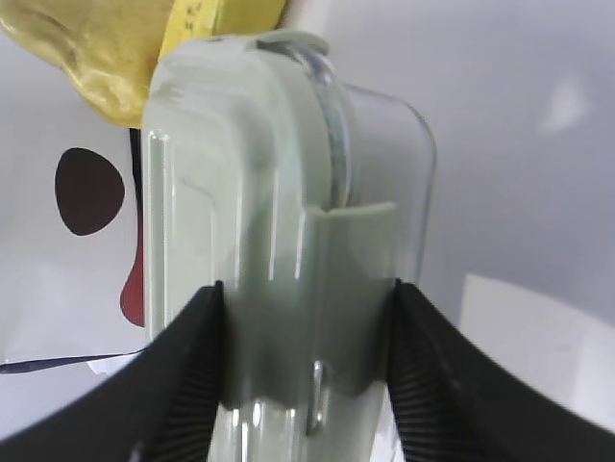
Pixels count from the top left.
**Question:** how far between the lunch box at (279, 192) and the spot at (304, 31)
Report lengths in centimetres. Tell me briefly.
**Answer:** The lunch box at (279, 192) and the spot at (304, 31) are 10.0 cm apart.

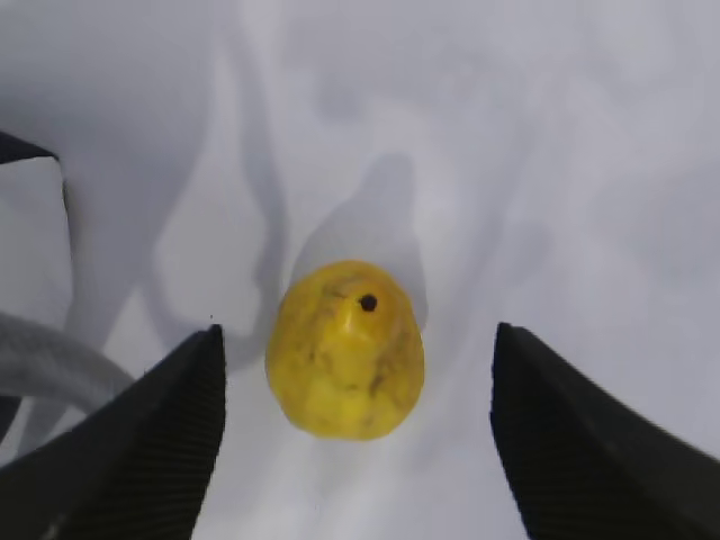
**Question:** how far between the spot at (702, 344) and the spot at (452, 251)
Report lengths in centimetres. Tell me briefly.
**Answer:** The spot at (702, 344) and the spot at (452, 251) are 14.4 cm apart.

